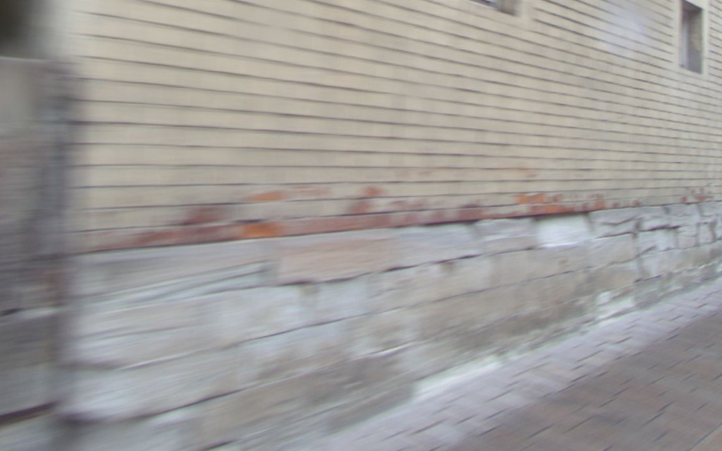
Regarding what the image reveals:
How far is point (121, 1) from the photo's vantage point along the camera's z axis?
253 cm

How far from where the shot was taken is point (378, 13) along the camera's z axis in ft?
11.5

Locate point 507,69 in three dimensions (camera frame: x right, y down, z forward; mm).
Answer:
(954, -976, 4391)

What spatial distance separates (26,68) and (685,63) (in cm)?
659

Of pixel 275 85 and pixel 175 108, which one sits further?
pixel 275 85

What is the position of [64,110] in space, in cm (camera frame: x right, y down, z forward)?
(-106, -40, 243)

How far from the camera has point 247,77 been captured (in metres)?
2.96

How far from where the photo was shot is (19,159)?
7.72 ft

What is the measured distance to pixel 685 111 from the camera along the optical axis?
21.6ft

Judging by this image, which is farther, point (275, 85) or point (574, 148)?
point (574, 148)

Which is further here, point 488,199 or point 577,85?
point 577,85

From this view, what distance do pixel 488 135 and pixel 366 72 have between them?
1.16 m

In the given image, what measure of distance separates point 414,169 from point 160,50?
162 centimetres

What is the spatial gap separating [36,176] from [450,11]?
2.49 meters

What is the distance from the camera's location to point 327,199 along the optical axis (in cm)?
335

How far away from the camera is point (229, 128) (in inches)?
115

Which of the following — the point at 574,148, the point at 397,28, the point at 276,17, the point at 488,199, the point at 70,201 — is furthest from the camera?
the point at 574,148

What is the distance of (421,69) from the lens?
3765 millimetres

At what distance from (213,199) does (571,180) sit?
309cm

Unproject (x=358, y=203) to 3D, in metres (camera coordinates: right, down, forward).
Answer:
(-0.01, -0.11, 3.52)

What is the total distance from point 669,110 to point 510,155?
2.73 meters

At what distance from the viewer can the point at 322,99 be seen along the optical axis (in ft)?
10.7

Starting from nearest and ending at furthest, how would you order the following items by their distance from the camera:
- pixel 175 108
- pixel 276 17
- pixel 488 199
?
pixel 175 108 < pixel 276 17 < pixel 488 199
